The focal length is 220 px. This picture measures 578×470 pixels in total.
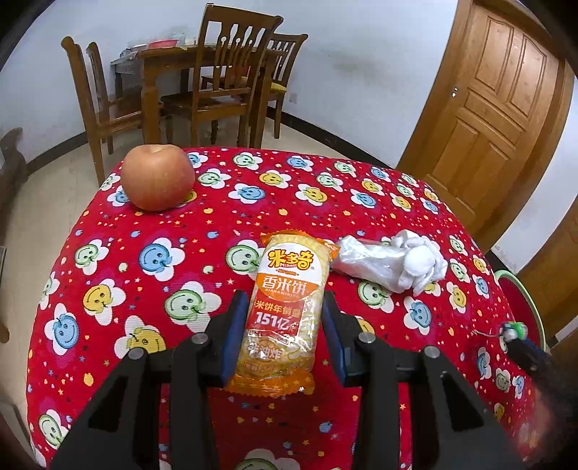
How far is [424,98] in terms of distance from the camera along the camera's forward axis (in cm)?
105.5

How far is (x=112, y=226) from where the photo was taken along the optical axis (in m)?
0.164

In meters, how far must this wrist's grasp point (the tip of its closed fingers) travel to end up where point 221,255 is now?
0.068

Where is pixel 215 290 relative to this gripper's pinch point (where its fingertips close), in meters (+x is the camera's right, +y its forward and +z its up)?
(-0.050, 0.018, -0.001)

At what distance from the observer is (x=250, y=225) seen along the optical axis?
0.654ft

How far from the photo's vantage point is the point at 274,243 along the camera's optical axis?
5.12 inches

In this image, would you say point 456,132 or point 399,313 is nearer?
point 399,313

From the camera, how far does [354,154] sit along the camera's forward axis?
166.1 cm

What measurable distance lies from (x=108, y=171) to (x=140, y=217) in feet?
4.748

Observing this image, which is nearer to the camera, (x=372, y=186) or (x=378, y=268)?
(x=378, y=268)

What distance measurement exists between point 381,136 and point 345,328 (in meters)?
1.719

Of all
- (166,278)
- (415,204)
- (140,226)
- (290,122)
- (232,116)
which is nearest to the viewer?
(166,278)

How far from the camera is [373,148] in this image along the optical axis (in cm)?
153.3

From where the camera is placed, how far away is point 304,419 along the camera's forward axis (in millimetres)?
100

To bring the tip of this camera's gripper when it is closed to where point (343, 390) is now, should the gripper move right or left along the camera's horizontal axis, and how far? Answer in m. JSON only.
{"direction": "right", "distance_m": 0.037}

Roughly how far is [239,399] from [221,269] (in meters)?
0.094

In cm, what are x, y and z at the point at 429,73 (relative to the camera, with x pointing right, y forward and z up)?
(94.0, 91.9, 109.3)

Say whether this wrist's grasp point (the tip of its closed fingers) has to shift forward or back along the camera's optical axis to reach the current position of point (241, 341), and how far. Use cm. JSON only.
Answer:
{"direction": "back", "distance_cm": 3.9}

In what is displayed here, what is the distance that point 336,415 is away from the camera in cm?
10.4

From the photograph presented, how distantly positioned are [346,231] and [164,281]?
172 mm

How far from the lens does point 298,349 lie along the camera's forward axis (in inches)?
3.74

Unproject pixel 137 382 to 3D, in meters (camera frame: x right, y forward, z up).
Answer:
(-0.046, 0.047, -0.045)

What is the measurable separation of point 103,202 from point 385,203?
0.348 m

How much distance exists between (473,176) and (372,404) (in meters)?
1.881

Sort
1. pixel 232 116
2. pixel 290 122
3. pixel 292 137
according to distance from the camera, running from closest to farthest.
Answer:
pixel 232 116, pixel 292 137, pixel 290 122

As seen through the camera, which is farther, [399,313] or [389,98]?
[389,98]

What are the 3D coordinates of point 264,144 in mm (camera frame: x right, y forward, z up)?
(-163, 1575, 717)
